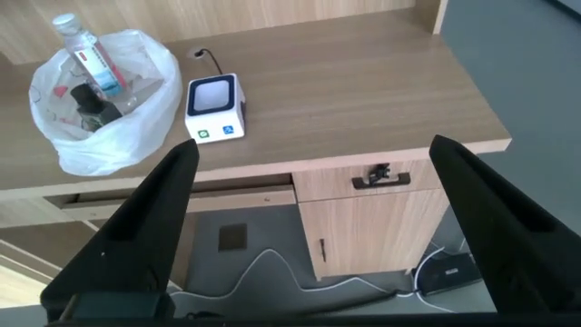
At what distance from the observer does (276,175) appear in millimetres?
592

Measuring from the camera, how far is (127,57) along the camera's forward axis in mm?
634

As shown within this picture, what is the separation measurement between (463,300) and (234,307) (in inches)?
31.37

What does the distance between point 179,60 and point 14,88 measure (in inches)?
16.75

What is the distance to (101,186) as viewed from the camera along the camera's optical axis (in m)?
0.54

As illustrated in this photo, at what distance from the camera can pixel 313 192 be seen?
0.60 m

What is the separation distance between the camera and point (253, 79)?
65.0 cm

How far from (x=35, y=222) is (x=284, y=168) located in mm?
618

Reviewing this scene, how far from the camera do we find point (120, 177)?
0.52 metres

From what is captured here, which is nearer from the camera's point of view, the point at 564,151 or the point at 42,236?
the point at 42,236

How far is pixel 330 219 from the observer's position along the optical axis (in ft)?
2.31

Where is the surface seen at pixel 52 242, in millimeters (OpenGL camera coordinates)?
(-718, -243, -881)

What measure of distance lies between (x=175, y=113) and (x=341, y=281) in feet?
2.70

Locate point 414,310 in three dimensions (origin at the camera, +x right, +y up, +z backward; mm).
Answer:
(433, -516, -1016)

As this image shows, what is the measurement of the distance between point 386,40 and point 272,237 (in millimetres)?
771

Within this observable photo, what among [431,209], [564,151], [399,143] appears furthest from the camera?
[564,151]

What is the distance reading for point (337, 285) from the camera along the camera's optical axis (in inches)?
41.75

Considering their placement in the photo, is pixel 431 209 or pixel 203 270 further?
pixel 203 270

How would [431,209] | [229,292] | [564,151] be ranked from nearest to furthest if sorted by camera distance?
[431,209], [229,292], [564,151]

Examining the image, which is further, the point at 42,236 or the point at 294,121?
the point at 42,236

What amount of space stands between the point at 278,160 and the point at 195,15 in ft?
1.63

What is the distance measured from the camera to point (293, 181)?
0.58 m

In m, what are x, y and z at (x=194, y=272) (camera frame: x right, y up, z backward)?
(-0.349, -0.408, -1.078)
